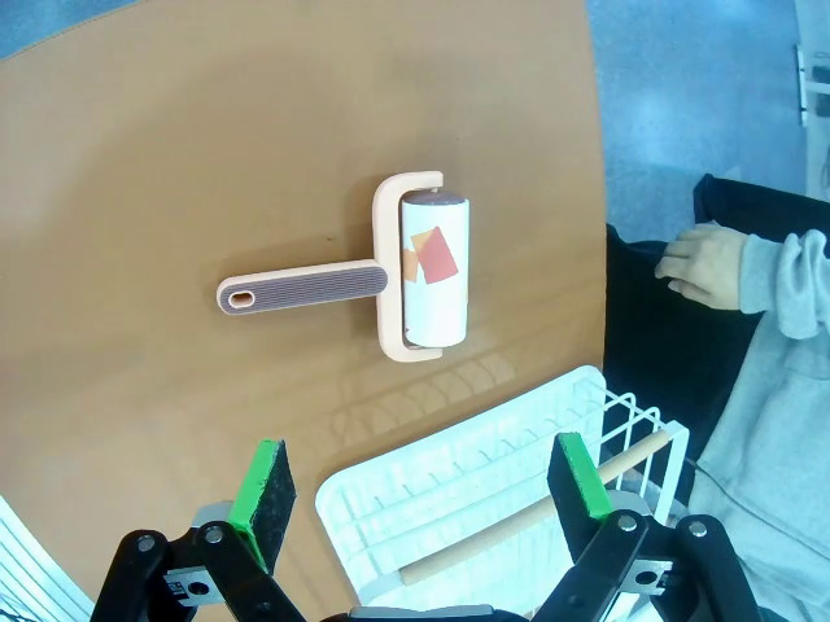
* **the roll at (433, 217) - width:** 4.4 cm.
